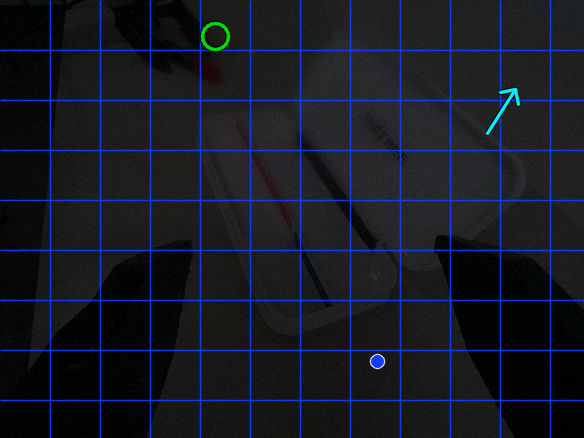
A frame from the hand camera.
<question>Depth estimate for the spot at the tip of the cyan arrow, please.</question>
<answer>43 cm</answer>
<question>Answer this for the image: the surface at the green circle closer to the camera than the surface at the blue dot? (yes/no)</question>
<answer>no</answer>
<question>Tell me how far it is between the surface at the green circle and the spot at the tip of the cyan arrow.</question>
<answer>37 cm</answer>
